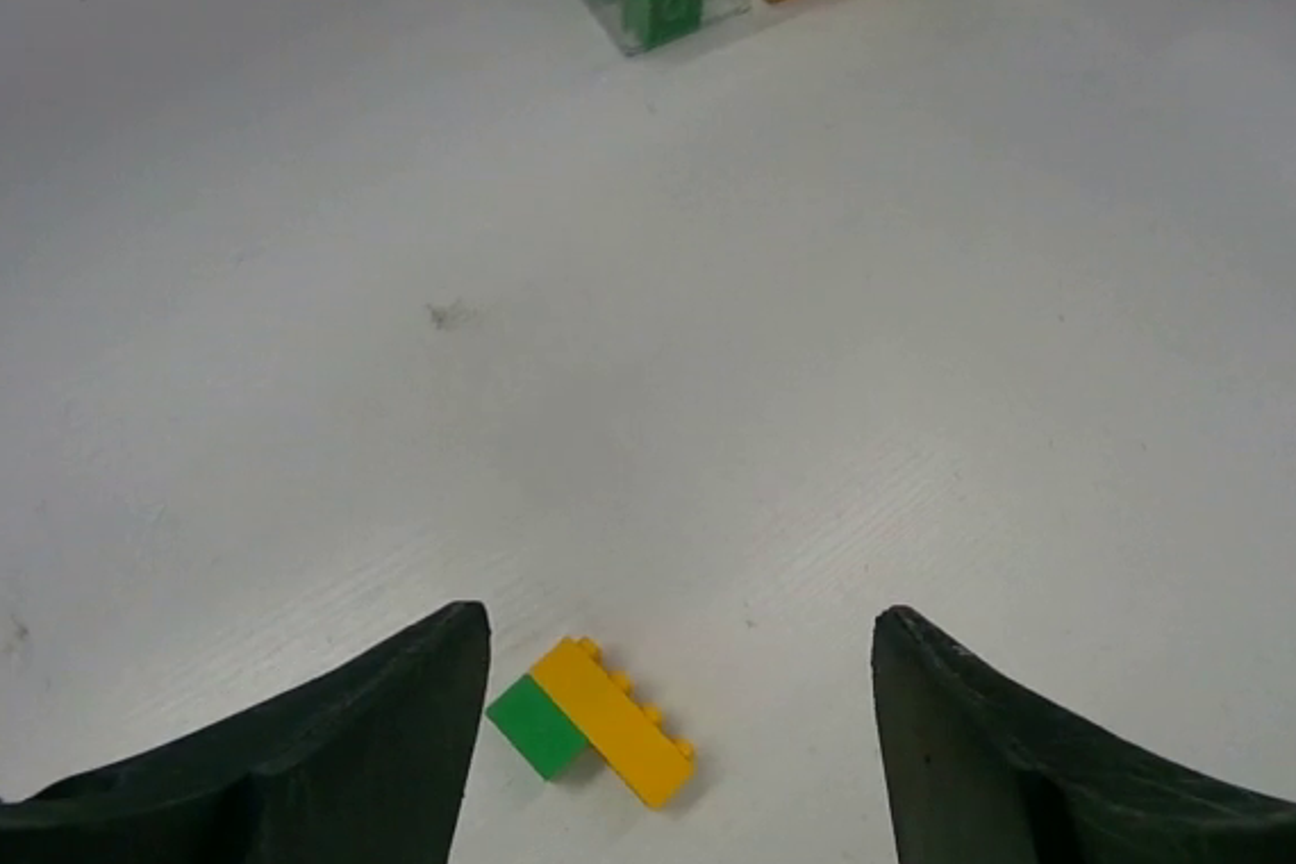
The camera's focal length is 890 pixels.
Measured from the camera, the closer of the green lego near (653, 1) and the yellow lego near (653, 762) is the yellow lego.
